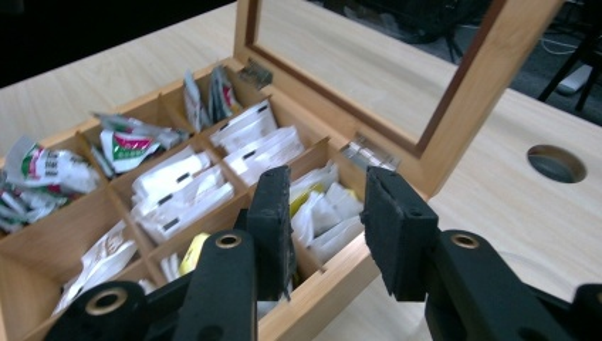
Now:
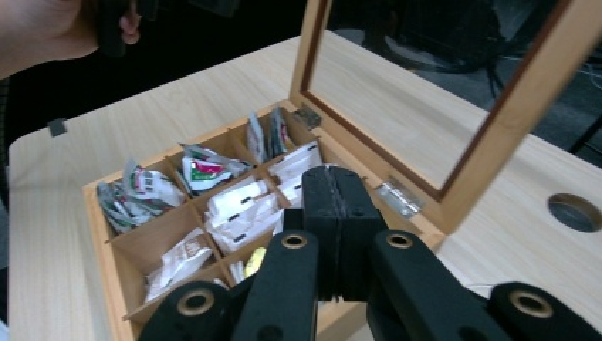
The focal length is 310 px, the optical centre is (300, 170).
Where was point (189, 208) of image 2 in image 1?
[106, 193]
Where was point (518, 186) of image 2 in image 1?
[496, 141]
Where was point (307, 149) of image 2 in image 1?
[257, 111]
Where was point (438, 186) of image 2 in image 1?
[415, 139]
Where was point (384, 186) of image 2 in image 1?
[350, 147]
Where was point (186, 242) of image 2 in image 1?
[110, 236]
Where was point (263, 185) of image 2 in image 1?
[204, 158]
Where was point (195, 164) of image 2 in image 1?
[117, 138]
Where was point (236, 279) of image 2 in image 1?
[168, 277]
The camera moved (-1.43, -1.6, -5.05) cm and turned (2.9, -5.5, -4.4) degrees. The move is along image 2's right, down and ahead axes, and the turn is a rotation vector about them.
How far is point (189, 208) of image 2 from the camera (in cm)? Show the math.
Same point in image 1: (106, 193)
Lens distortion: small
Without the rotation = (106, 193) rotated by (-2.9, 5.5, 4.4) degrees = (143, 194)
Parallax in x = 143 - 189 = -46 px
Pixels from centre = 143 - 300 = -157 px
Depth = (focal length × move right - pixels from centre × move ahead) / parallax = (310 × (-1.43) - (-157) × (-5.05)) / (-46) = (-443.3 - 792.85) / (-46) = -1236.15 / (-46) = 26.9 cm
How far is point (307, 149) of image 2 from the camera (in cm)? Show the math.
Same point in image 1: (257, 111)
Lens distortion: small
Without the rotation = (257, 111) rotated by (-2.9, 5.5, 4.4) degrees = (291, 126)
Parallax in y = 126 - 149 = -23 px
Pixels from centre = 126 - 170 = -44 px
Depth = (focal length × move down - pixels from centre × move ahead) / parallax = (310 × (-1.6) - (-44) × (-5.05)) / (-23) = (-496 - 222.2) / (-23) = -718.2 / (-23) = 31.2 cm
